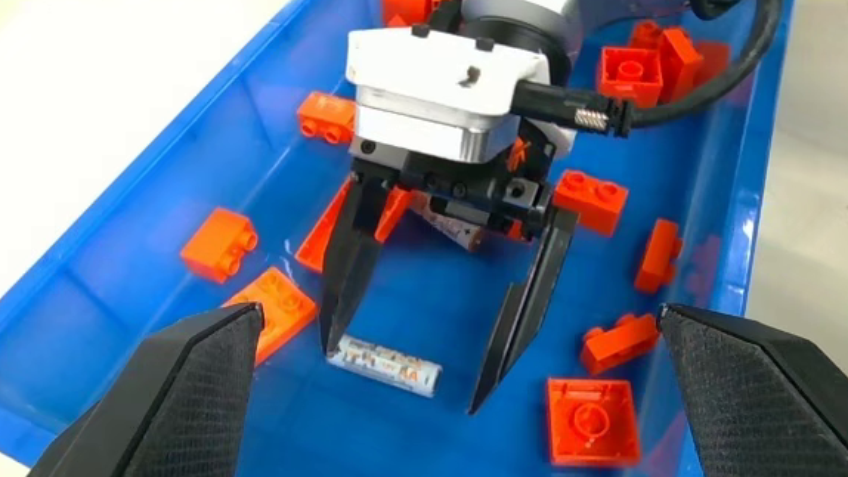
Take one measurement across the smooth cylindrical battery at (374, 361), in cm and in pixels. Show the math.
Actual size: about 4.4 cm
Endpoints: (336, 349), (436, 382)
Size in pixels = sqrt((436 - 336)^2 + (382 - 349)^2) = 105 px
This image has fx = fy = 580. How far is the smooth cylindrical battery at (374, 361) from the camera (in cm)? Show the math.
Depth = focal length * actual size / size in pixels = 580 * 4.4 / 105 = 24.3 cm
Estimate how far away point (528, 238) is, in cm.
23.1
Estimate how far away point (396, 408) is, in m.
0.23
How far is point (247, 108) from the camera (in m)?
0.28
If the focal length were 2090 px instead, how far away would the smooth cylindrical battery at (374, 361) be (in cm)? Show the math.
Depth = focal length * actual size / size in pixels = 2090 * 4.4 / 105 = 87.6 cm
